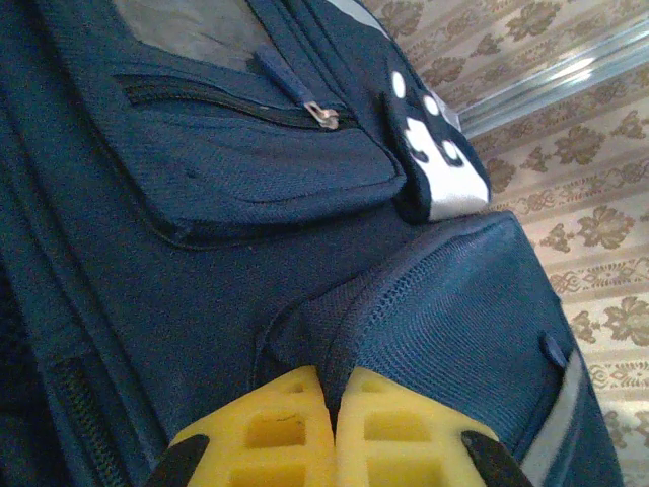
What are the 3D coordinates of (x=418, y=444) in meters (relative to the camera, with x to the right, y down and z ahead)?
(0.014, 0.031, 0.060)

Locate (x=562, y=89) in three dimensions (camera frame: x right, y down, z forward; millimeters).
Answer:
(390, -257, 650)

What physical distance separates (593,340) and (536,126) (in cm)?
36.3

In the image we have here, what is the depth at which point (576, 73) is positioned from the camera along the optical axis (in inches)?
24.85

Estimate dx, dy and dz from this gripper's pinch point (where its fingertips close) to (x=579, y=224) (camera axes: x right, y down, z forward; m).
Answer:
(0.393, -0.065, 0.521)

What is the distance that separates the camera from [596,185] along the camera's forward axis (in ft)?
1.994

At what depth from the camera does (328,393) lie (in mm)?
77

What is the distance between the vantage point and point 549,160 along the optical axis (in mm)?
659

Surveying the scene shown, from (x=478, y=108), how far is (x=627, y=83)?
0.722 feet

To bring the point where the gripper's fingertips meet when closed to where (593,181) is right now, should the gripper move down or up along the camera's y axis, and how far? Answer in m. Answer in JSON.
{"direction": "up", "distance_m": 0.133}

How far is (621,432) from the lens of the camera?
539mm

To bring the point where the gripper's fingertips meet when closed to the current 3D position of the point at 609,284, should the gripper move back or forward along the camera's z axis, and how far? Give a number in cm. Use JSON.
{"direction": "forward", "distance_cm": 48.2}

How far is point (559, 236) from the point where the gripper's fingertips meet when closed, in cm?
65.3

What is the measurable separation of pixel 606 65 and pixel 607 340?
42.2 centimetres

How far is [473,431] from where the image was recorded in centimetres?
6.3

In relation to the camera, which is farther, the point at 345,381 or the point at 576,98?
the point at 576,98

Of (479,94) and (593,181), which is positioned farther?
(479,94)

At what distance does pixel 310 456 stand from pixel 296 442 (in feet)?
0.049

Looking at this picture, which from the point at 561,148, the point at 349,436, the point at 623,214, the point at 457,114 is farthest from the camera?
the point at 457,114

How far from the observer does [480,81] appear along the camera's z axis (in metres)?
0.664

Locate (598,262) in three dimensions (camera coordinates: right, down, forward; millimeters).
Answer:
(408, 27, 589)

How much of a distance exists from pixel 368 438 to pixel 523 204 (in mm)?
697

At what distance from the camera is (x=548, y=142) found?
665mm

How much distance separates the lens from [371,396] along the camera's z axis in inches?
2.97

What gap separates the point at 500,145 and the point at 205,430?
765 millimetres

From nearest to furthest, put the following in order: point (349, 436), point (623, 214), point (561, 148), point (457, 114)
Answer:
point (349, 436) → point (623, 214) → point (561, 148) → point (457, 114)

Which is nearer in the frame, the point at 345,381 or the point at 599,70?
the point at 345,381
